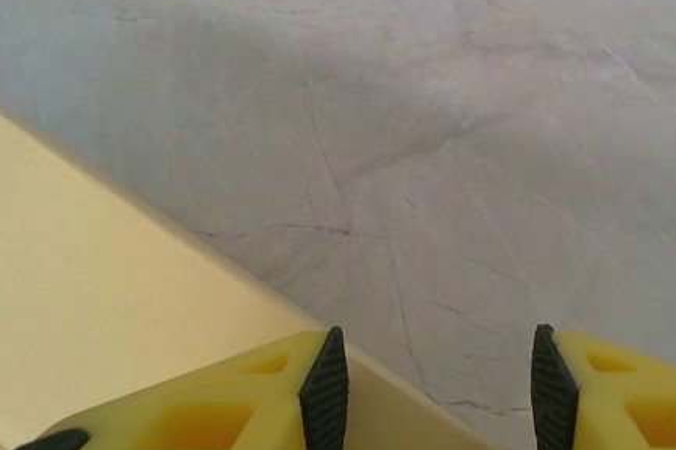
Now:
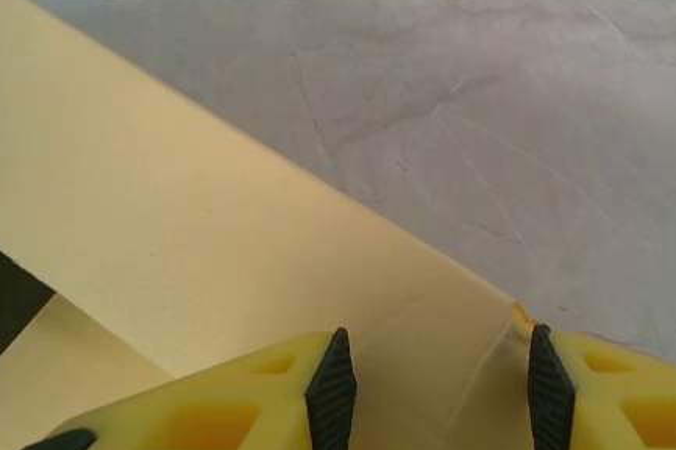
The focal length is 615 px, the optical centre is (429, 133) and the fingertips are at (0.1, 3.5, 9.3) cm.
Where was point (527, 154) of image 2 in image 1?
[537, 194]
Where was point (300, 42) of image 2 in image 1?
[312, 73]
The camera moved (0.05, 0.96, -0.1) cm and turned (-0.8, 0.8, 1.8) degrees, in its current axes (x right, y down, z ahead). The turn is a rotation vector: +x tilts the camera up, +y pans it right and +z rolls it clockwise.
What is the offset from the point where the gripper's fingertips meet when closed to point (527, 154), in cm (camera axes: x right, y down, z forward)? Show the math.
Match in image 1: (537, 194)
Lens distortion: small
Corrected for the turn = (537, 194) rotated by (0.8, -0.8, -1.8) degrees = (530, 182)
Parallax in y = 182 - 154 = 28 px
Pixels from centre = 182 - 133 = 49 px
Depth = (focal length · move down - pixels from centre · move ahead) / parallax = (615 · 0.96 - 49 · (-0.1)) / 28 = (590.4 - (-4.9)) / 28 = 595.3 / 28 = 21.3 cm
Right of the camera = (x - centre x) · depth / focal length = (527 - 429) · 21.3 / 615 = 3.4 cm
Down from the camera = (y - centre y) · depth / focal length = (154 - 133) · 21.3 / 615 = 0.7 cm
Offset = (right, down, depth) - fingertips = (3.4, 0.7, 21.3) - (0.1, 3.5, 9.3) = (3.3, -2.8, 12.0) cm
Between the fingers? no
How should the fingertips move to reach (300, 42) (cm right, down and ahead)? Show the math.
Match in image 1: (312, 73)
Lens distortion: small
Corrected for the turn = (312, 73) rotated by (0.8, -0.8, -1.8) degrees = (301, 68)
Parallax in y = 68 - 42 = 26 px
Pixels from centre = 68 - 133 = -65 px
Depth = (focal length · move down - pixels from centre · move ahead) / parallax = (615 · 0.96 - (-65) · (-0.1)) / 26 = (590.4 - 6.5) / 26 = 583.9 / 26 = 22.5 cm
Right of the camera = (x - centre x) · depth / focal length = (300 - 429) · 22.5 / 615 = -4.7 cm
Down from the camera = (y - centre y) · depth / focal length = (42 - 133) · 22.5 / 615 = -3.3 cm
Offset = (right, down, depth) - fingertips = (-4.7, -3.3, 22.5) - (0.1, 3.5, 9.3) = (-4.8, -6.8, 13.2) cm
Between the fingers? no
